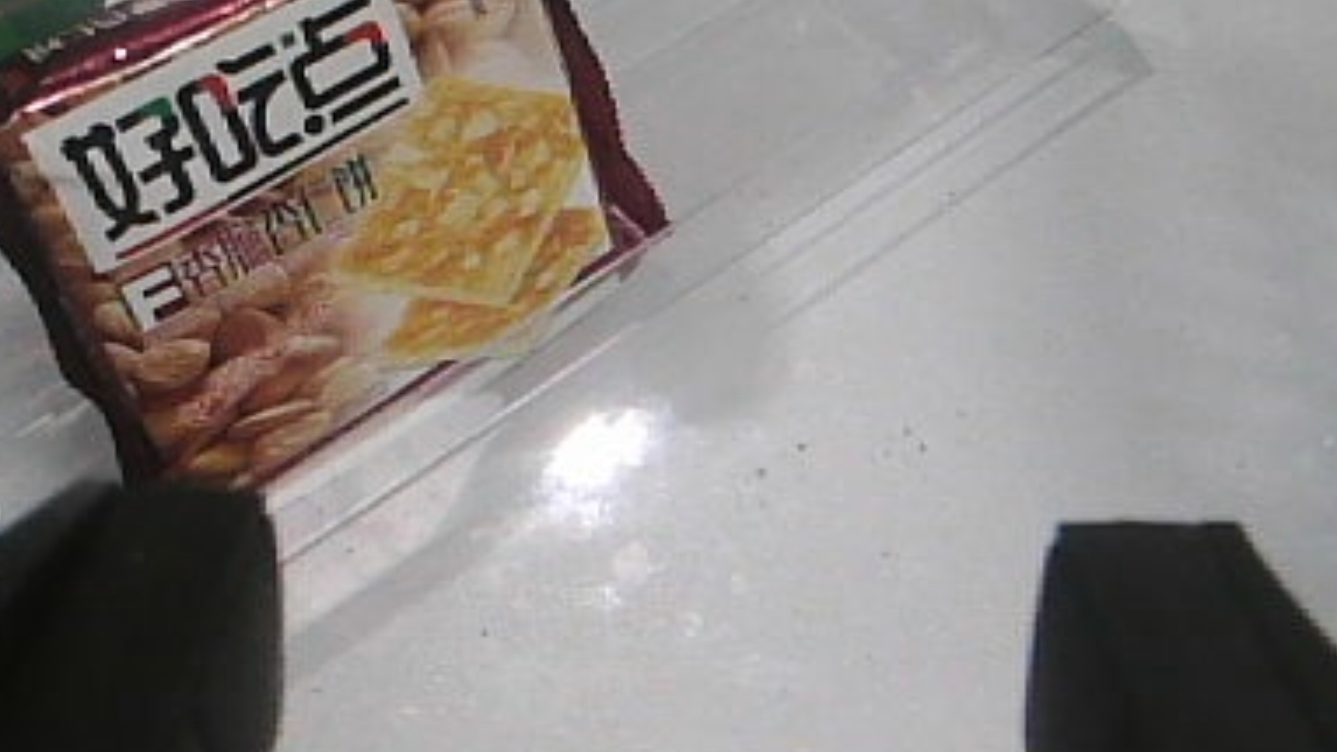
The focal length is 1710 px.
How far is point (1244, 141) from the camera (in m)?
0.486
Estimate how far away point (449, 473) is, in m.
0.421
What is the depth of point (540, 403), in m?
0.433
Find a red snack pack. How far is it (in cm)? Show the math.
Position in the image: (320, 176)
Opposite edges: (47, 317), (581, 40)
Span in pixels = √((581 - 47)² + (317 - 40)²) = 602 px
Actual span ≈ 13.3 cm
Distance = focal length · actual span / span in pixels = 1710 · 13.3 / 602 = 37.8 cm
